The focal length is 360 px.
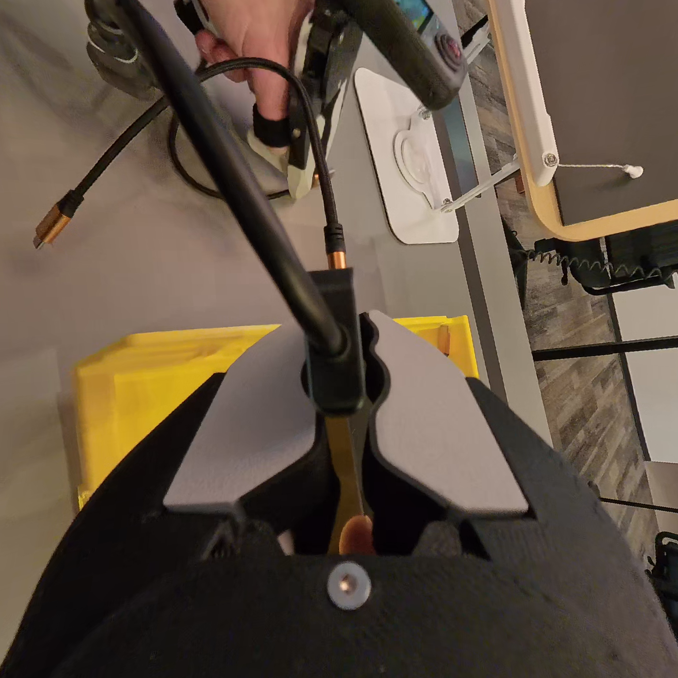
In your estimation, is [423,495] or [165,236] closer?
[423,495]

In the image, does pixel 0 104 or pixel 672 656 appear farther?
pixel 0 104

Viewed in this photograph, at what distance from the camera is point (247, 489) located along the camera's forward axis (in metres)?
0.065

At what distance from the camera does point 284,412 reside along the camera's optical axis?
82 millimetres

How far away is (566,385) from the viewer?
2.732 meters

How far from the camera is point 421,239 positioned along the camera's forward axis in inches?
18.90

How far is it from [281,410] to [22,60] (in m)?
0.301

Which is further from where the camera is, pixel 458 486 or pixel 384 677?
pixel 458 486

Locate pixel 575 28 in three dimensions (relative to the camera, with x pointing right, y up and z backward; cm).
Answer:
(22.7, 29.8, -33.9)

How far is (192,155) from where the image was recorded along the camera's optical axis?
29.1 cm

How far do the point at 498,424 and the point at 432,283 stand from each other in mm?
430

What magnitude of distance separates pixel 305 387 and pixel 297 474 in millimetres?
25

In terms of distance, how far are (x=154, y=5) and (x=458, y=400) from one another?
1.269 feet

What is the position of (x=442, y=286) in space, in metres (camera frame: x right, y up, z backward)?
(0.148, 0.073, -0.504)

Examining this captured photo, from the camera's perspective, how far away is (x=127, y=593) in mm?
52

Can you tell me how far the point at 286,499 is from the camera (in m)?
0.068

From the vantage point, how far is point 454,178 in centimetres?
57.4
